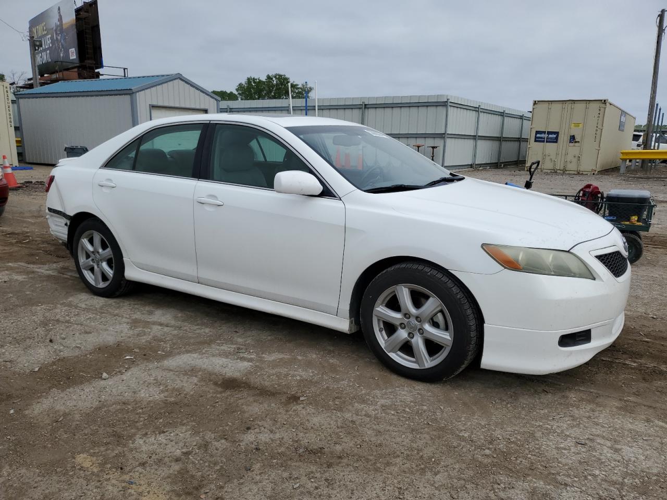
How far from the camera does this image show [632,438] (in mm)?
2803

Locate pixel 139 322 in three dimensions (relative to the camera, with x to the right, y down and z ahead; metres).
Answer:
(-1.54, 0.58, 4.38)

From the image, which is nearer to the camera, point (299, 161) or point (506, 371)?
point (506, 371)

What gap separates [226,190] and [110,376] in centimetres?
148

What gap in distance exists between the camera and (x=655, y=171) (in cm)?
2514

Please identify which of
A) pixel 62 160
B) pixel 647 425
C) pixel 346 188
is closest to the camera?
pixel 647 425

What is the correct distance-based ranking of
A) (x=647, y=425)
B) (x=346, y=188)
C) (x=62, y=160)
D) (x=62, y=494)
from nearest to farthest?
(x=62, y=494)
(x=647, y=425)
(x=346, y=188)
(x=62, y=160)

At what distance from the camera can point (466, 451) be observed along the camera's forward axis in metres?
2.69

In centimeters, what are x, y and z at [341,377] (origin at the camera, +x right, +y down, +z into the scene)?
(5, 80, 346)

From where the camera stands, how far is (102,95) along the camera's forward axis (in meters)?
16.8

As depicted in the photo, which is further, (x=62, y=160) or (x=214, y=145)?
(x=62, y=160)

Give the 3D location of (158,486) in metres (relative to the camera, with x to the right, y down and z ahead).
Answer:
(-0.77, 1.04, 2.41)

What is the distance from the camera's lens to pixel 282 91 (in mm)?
61750

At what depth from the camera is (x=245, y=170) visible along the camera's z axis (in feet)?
13.2

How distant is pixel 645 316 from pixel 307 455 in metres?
3.46

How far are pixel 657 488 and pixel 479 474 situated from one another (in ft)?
2.51

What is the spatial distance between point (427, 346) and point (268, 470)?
51.9 inches

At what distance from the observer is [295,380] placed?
3.40m

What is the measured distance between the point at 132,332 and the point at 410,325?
7.16 ft

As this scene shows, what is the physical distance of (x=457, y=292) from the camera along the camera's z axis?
3.10 m

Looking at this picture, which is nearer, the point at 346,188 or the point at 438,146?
the point at 346,188

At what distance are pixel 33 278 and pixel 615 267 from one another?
5.21 meters

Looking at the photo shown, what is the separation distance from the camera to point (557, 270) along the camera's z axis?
3000mm
